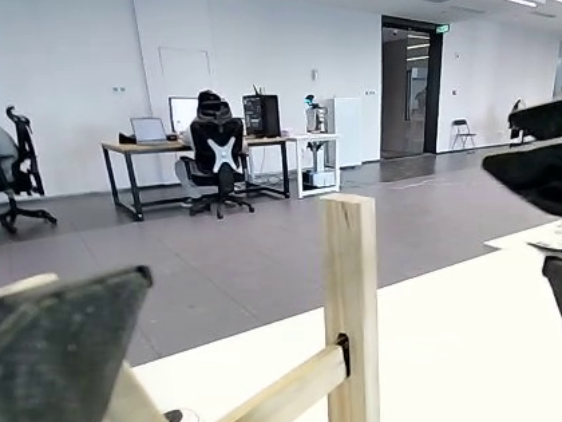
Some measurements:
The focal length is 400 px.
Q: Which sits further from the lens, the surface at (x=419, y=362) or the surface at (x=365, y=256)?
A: The surface at (x=419, y=362)
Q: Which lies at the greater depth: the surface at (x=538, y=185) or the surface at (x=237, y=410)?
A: The surface at (x=237, y=410)
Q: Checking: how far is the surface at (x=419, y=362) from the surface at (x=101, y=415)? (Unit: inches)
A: 16.8 inches
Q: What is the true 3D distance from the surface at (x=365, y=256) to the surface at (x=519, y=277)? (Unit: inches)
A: 21.6 inches
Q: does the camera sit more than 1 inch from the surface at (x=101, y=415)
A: Yes
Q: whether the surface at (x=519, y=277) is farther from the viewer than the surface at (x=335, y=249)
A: Yes
